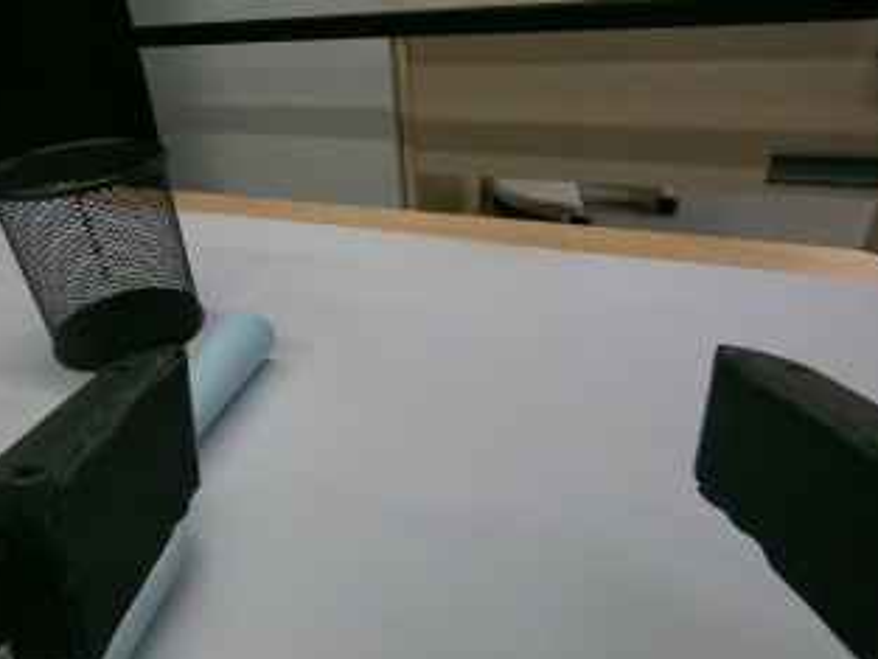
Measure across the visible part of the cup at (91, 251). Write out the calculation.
Physical span ≈ 7.6 cm
Edge pixels: (22, 275), (176, 223)
Apparent span = √((176 − 22)² + (275 − 223)²) = 163 px
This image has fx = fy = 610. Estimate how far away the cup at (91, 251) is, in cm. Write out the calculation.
Distance from the camera = focal length × physical span ÷ apparent span = 610 × 7.6 ÷ 163 = 28.4 cm
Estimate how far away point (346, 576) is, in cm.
19.9
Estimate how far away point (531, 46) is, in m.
1.287
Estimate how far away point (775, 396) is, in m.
0.082
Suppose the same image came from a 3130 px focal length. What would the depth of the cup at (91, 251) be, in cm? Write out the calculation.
Distance from the camera = focal length × physical span ÷ apparent span = 3130 × 7.6 ÷ 163 = 145.9 cm
